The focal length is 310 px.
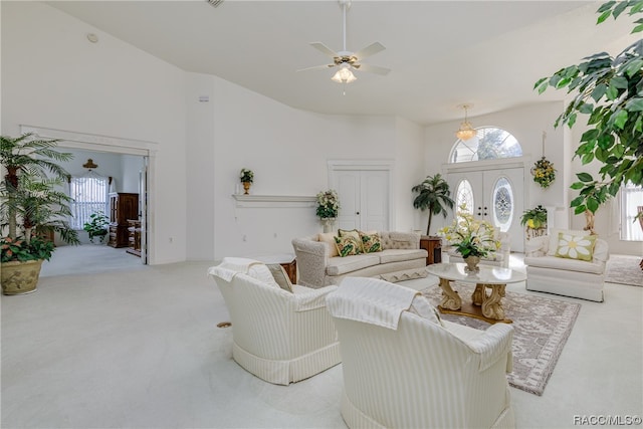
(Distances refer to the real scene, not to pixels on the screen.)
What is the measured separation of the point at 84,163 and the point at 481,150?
1153cm

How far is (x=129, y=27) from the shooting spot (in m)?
5.18

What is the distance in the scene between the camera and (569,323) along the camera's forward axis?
10.4 feet

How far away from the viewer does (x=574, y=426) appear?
5.74 ft

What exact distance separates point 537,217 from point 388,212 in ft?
10.7

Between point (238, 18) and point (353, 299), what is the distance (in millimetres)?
4684

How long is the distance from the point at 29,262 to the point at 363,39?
5.61 meters

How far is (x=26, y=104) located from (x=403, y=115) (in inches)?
291

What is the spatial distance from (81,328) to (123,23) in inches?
187

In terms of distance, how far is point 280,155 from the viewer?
7434mm

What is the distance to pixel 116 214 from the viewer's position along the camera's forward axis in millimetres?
9195

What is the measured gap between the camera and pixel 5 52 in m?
4.59

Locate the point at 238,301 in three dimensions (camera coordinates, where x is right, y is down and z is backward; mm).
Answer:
(-599, 632, -2275)

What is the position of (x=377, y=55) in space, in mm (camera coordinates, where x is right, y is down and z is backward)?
(904, -2572, -5102)

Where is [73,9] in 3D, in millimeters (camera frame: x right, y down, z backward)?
(-3881, -3212, -4934)

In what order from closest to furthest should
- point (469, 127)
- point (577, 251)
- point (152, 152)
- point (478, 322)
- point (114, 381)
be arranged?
point (114, 381) → point (478, 322) → point (577, 251) → point (152, 152) → point (469, 127)

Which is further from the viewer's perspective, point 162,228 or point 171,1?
point 162,228

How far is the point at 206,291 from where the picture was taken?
169 inches

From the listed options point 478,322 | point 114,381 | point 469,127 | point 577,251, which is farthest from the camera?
point 469,127

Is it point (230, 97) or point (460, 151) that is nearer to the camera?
point (230, 97)

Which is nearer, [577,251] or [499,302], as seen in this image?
[499,302]

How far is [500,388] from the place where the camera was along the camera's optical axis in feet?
5.18

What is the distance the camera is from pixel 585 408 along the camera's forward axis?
1.89m
